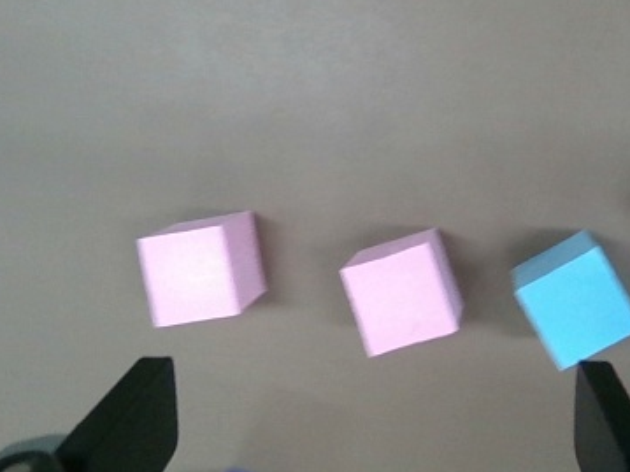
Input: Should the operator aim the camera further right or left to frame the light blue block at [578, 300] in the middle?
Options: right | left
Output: right
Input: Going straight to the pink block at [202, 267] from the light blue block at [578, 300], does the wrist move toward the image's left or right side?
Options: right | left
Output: left
